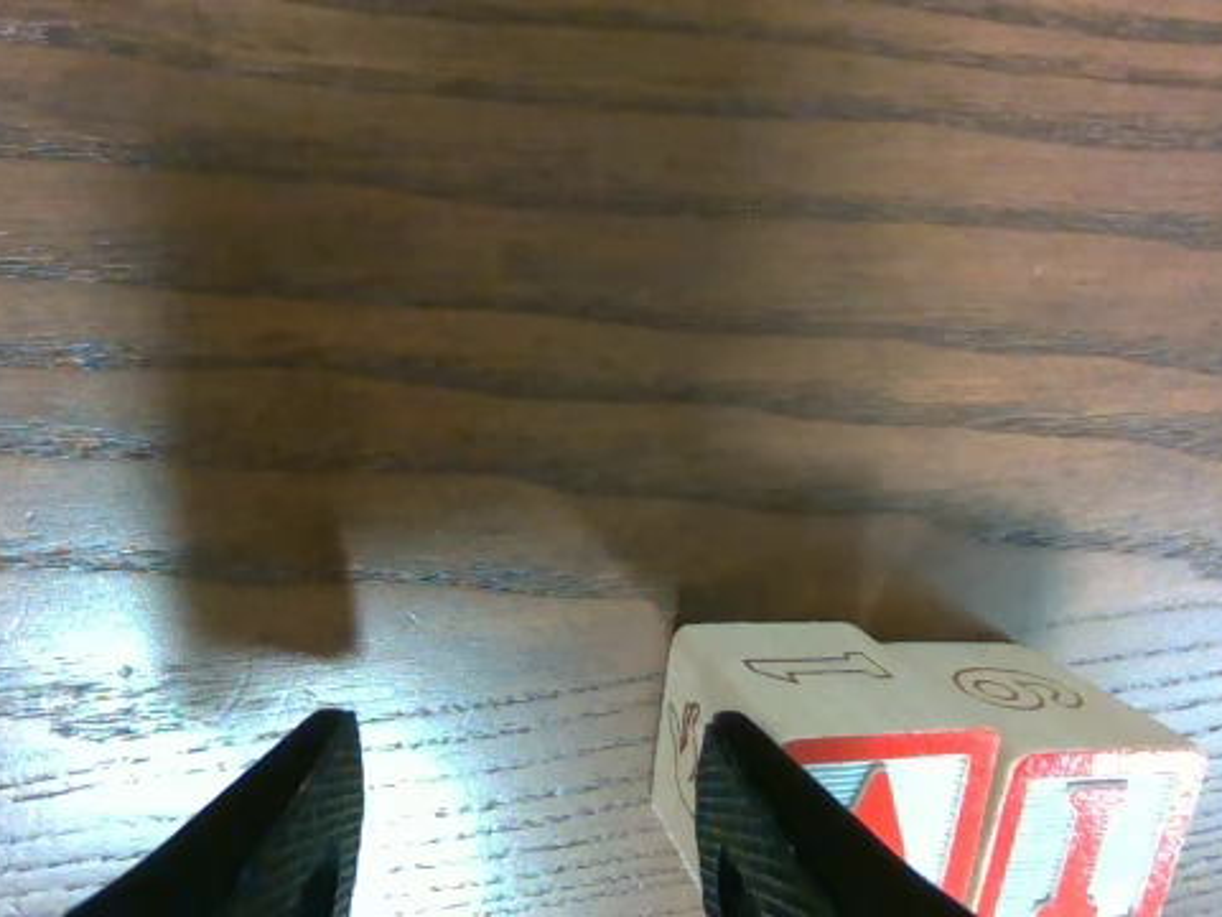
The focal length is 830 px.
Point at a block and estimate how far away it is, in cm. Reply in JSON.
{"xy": [1017, 780], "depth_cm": 9.6}
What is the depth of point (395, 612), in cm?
10.8
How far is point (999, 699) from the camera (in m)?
0.11
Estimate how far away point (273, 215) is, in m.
0.09
